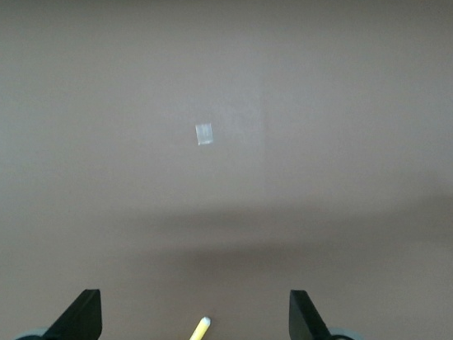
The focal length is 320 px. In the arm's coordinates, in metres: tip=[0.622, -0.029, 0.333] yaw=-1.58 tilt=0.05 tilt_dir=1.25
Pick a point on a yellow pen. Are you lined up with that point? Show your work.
Yellow pen: at (205, 323)
Spot straight below the gripper: (220, 200)
Error right in the picture ≈ -0.028 m
Error up in the picture ≈ -0.196 m
Picture right, in the arm's axes = (cos(yaw), sin(yaw)) = (cos(-1.58), sin(-1.58)) = (-0.009, -1.000)
Picture up, in the arm's axes = (-sin(yaw), cos(yaw)) = (1.000, -0.009)
Move = error right * picture right + error up * picture up = -0.028 * (-0.009, -1.000) + (-0.196) * (1.000, -0.009) = (-0.196, 0.030) m
New position = tip + move = (0.622, -0.029) + (-0.196, 0.030) = (0.426, 0.001) m
Distance to move = sqrt((-0.196)^2 + 0.030^2) = 0.198 m
Lined up (within 0.02 m)? 0.198 >= 0.02, so no
